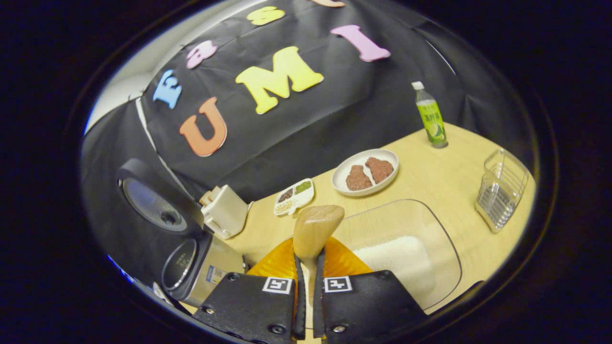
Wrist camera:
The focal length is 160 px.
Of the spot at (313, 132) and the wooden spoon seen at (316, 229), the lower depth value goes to the wooden spoon seen at (316, 229).
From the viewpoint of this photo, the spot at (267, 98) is 24.0in away.
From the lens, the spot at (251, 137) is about 26.4in away.
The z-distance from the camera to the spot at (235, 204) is 22.8in.
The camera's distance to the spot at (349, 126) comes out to 24.4in.
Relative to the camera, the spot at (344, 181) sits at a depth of 18.4in.
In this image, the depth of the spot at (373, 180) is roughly 15.8in.
